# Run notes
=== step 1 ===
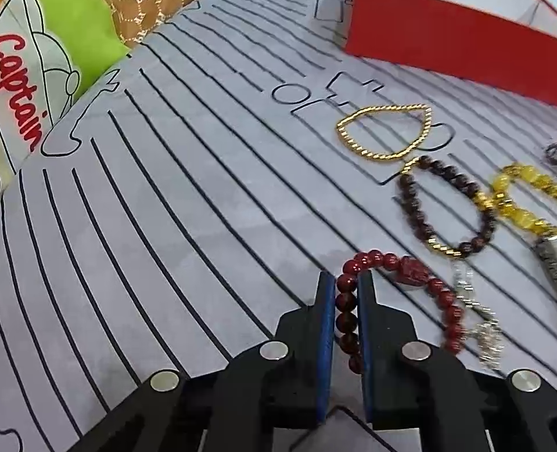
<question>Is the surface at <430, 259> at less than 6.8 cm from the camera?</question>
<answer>nope</answer>
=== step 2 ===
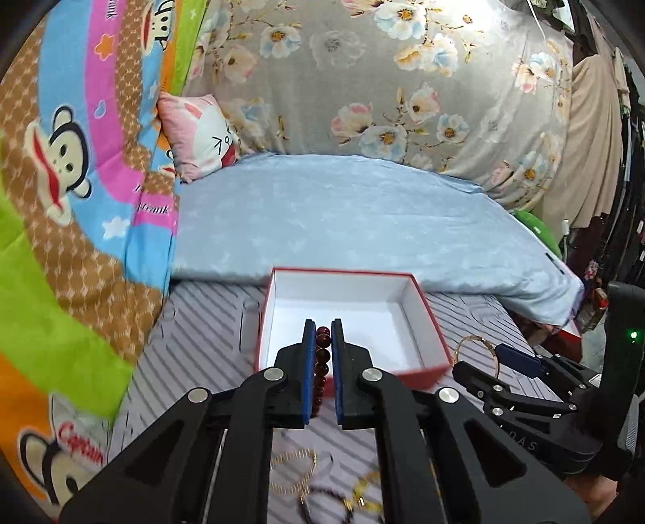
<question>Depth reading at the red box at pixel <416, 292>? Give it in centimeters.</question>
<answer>approx. 36 cm</answer>
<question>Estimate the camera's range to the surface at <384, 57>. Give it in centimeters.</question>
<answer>approx. 73 cm</answer>
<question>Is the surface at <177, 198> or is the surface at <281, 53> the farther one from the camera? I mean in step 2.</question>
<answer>the surface at <281, 53></answer>
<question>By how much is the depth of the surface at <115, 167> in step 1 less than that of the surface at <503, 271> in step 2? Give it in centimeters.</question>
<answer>30 cm</answer>
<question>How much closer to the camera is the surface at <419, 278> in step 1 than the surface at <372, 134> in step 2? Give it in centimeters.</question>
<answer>84 cm</answer>
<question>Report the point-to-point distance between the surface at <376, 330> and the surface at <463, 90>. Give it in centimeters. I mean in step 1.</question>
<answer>approx. 23 cm</answer>
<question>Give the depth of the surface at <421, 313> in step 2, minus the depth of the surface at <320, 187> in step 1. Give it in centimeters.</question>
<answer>16 cm</answer>
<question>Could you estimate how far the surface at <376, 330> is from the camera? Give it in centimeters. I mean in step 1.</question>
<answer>approx. 9 cm</answer>
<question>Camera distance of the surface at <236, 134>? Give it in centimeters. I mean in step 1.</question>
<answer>approx. 20 cm</answer>
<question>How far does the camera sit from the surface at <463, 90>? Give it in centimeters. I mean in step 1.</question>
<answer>approx. 23 cm</answer>
